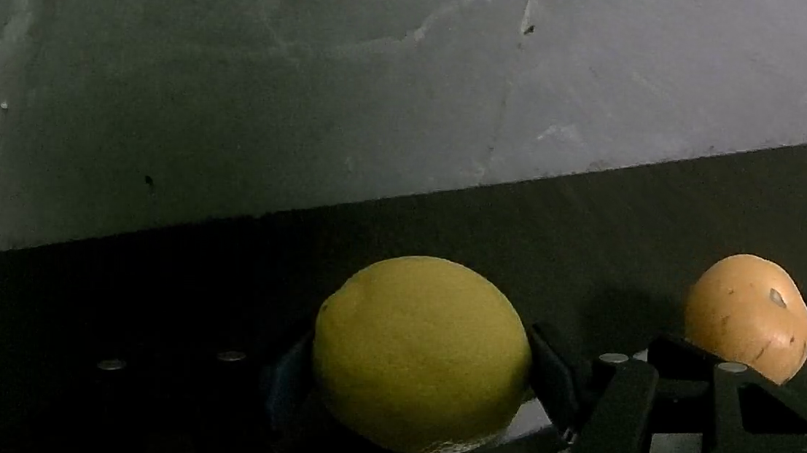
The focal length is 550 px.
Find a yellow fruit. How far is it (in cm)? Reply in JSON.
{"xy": [423, 350], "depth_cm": 11.1}
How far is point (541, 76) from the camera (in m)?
0.276
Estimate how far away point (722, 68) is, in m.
0.311
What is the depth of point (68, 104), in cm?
20.3
